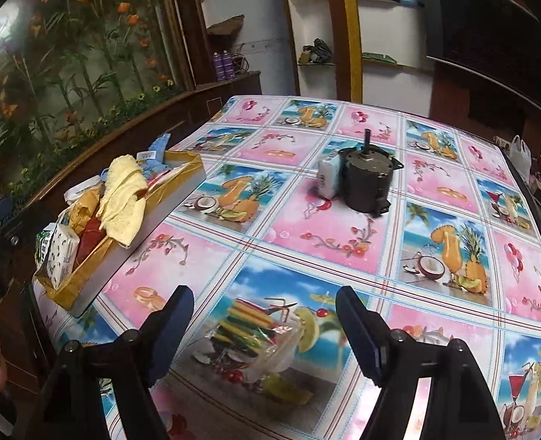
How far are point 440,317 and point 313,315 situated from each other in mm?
121

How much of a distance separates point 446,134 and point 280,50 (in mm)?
1461

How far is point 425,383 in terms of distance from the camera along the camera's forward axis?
0.114 m

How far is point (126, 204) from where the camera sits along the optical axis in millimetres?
233

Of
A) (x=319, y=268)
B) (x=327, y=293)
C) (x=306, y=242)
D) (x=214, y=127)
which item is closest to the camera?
(x=327, y=293)

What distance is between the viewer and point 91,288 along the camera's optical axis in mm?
198

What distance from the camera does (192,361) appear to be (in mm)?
156

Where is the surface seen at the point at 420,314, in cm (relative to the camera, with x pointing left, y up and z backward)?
(-13.4, -8.2, -15.9)

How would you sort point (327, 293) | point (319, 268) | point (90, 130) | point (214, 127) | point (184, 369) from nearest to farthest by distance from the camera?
point (184, 369)
point (327, 293)
point (319, 268)
point (214, 127)
point (90, 130)

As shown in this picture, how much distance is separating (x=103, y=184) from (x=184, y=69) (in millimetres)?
1245

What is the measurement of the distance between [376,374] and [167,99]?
1.473 m

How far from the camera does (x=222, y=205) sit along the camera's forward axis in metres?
0.301

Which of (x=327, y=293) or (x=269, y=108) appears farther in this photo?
(x=269, y=108)

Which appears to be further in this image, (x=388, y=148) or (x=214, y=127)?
(x=214, y=127)

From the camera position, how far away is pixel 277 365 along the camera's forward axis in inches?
5.90

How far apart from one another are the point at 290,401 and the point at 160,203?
269mm

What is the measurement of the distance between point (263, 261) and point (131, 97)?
1.269m

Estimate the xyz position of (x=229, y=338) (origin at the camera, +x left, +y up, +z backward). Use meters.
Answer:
(0.034, -0.098, -0.170)

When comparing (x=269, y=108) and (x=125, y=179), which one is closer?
(x=125, y=179)

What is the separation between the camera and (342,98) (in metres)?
1.331

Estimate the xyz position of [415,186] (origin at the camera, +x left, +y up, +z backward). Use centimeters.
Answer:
(-21.1, 5.0, -28.4)

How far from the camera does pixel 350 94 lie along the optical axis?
1293mm

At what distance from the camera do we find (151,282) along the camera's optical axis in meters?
0.220
